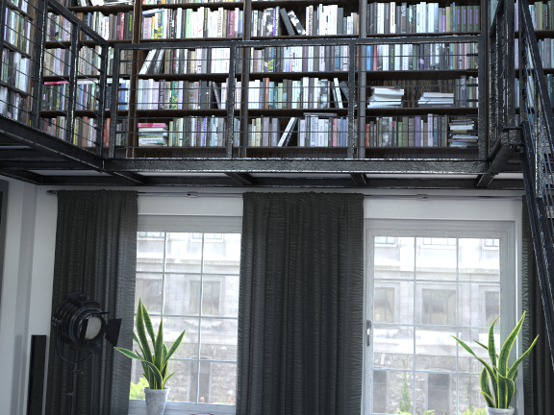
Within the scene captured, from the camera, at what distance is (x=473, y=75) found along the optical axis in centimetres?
642

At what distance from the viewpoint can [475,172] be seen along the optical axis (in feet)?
18.2

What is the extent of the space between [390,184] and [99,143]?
7.23ft

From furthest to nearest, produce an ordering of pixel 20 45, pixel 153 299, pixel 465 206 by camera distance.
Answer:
1. pixel 153 299
2. pixel 465 206
3. pixel 20 45

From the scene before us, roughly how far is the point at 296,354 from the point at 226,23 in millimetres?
2619

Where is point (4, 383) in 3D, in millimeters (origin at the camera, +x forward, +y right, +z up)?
(6660, -2127, -1374)

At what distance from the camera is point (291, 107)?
6.49 metres

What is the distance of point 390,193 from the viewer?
6.57 m

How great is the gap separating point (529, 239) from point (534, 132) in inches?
94.3

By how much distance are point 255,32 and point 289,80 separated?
47cm

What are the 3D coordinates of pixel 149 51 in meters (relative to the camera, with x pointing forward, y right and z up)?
(6.98, -1.05, 1.29)

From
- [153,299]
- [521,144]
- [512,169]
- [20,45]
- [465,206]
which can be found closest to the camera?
[521,144]

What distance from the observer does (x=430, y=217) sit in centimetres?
650

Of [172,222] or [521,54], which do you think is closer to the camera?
[521,54]

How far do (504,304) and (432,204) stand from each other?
3.01ft

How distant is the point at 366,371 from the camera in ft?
21.6

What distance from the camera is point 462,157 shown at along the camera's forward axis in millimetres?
6495

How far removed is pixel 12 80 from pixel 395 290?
3263mm

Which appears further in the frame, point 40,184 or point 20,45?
point 40,184

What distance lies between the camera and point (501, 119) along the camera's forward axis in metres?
5.02

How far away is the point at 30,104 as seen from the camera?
6821 millimetres

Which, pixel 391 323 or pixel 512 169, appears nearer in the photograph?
pixel 512 169

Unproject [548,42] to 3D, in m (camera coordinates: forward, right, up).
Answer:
(6.22, 1.98, 1.20)
